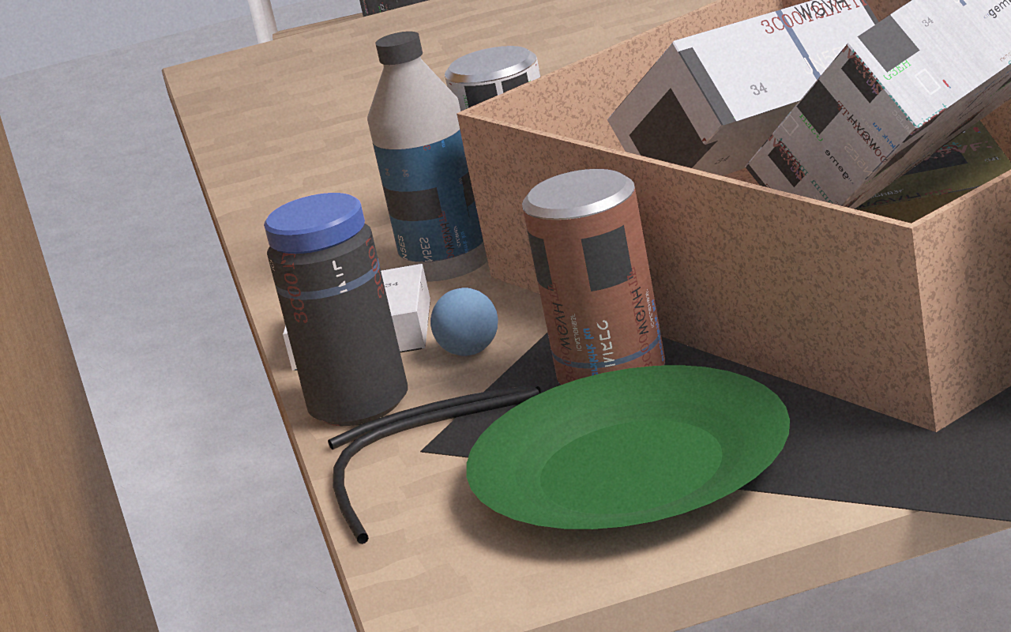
camera depth of the point at (194,125) (metres)	1.86
camera-to-can located at (592,273) distance (metres)	1.19
sensor-to-plate located at (627,447) distance (metres)	1.15
foreground pick, the point at (922,45) vs the ball located at (464,321)	point at (922,45)
Distance (the plate located at (627,447), the can located at (592,273)) (metres)	0.10
